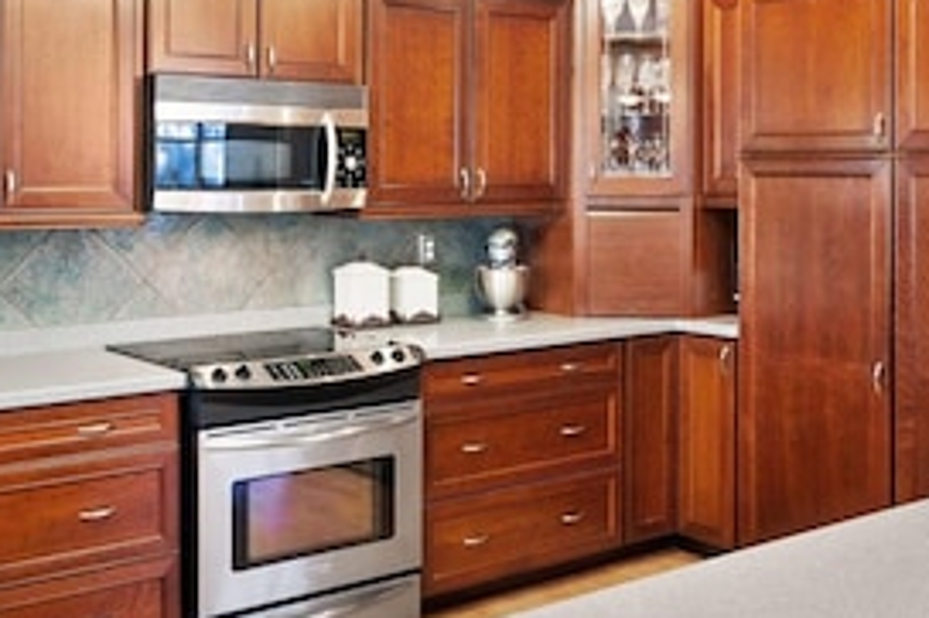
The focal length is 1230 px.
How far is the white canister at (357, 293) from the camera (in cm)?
440.6
